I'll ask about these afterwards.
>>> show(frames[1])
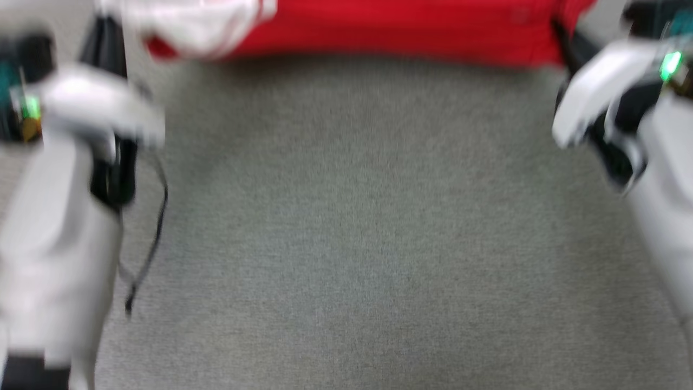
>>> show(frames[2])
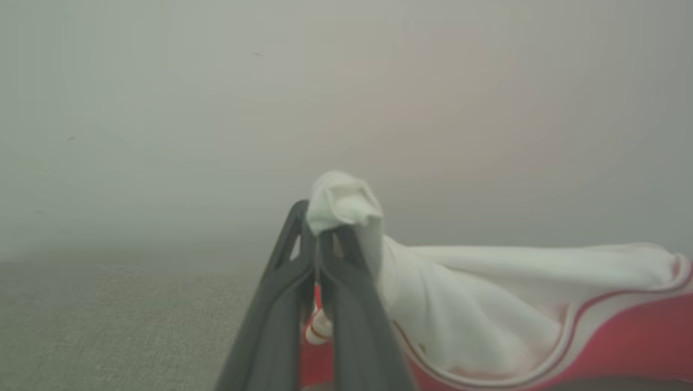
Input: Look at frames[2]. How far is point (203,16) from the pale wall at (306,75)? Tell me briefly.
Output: Around 123 mm, point to point.
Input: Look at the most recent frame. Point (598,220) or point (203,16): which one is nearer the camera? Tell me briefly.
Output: Point (203,16), I think.
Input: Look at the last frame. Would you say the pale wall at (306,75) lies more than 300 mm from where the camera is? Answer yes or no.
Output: yes
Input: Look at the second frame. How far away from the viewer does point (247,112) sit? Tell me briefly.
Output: Close to 426 mm.
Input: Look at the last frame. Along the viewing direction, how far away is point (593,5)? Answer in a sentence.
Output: I'd say 371 mm.
